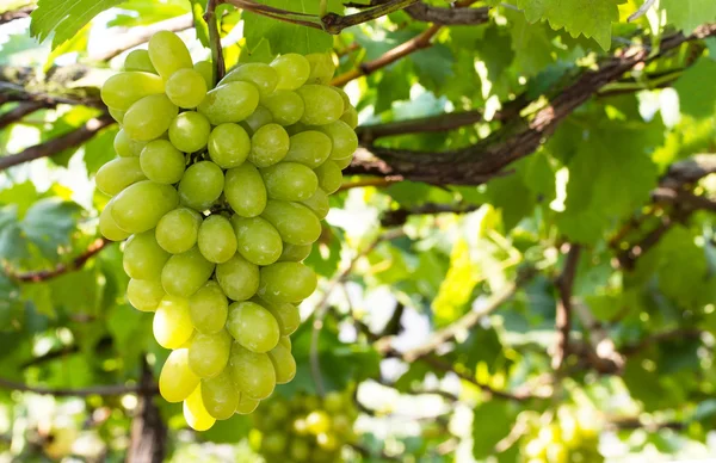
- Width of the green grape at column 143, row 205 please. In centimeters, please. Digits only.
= 1.8
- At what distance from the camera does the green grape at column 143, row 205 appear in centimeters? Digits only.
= 44.0
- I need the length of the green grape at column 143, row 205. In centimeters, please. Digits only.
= 2.6
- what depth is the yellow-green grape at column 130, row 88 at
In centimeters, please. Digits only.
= 46.3
